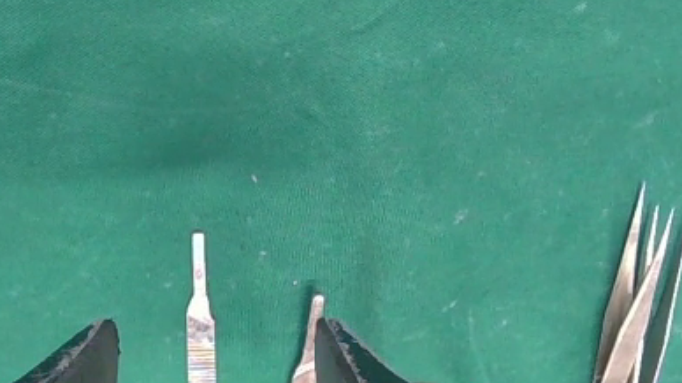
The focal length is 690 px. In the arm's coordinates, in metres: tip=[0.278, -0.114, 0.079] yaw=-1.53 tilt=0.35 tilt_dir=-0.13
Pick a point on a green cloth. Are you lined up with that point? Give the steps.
Green cloth: pixel (387, 37)
Spot straight below the gripper: (211, 196)
Offset right in the image ≈ 0.048 m
Offset up in the image ≈ 0.047 m
Image right, in the arm's axes = (cos(yaw), sin(yaw)) = (cos(-1.53), sin(-1.53)) = (0.041, -0.999)
Image up, in the arm's axes = (-sin(yaw), cos(yaw)) = (0.999, 0.041)
Move = offset right × image right + offset up × image up = 0.048 × (0.041, -0.999) + 0.047 × (0.999, 0.041) = (0.049, -0.046) m
New position = tip + move = (0.278, -0.114) + (0.049, -0.046) = (0.327, -0.160) m
Length of the move = √(0.049² + (-0.046)²) = 0.067 m
Lined up (within 0.02 m)? 0.067 ≥ 0.02, so no
